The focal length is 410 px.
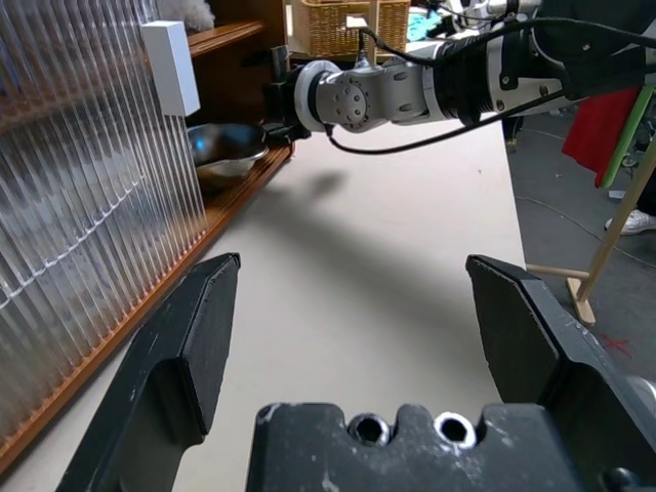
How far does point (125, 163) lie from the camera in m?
0.261

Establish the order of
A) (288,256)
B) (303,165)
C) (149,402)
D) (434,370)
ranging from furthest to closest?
(303,165)
(288,256)
(434,370)
(149,402)

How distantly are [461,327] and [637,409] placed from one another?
23.6 centimetres

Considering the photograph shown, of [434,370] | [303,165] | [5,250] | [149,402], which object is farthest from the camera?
[303,165]

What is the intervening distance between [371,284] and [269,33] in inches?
12.03

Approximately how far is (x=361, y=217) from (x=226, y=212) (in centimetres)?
13.5

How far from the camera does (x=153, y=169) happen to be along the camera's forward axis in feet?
0.938

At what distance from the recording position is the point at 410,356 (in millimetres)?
270

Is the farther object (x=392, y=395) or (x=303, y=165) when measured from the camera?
(x=303, y=165)

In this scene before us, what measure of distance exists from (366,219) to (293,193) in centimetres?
10.0

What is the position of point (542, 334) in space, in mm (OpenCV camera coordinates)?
(39, 16, 74)

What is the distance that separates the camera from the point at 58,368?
23.8 centimetres

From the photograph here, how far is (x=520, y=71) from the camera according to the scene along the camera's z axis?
0.280m

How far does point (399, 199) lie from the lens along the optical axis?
1.456ft

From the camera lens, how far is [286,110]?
0.425 m

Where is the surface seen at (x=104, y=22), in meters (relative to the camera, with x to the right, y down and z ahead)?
(-0.130, -0.131, 0.231)

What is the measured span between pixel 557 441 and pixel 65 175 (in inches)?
9.98

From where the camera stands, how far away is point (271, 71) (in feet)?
1.411

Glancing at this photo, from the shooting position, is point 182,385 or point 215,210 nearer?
point 182,385

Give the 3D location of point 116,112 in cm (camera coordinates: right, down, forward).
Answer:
(-13.2, -8.4, 24.8)

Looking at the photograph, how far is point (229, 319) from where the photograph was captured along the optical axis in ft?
0.324

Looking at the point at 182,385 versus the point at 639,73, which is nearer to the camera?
the point at 182,385

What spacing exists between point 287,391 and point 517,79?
0.265 meters
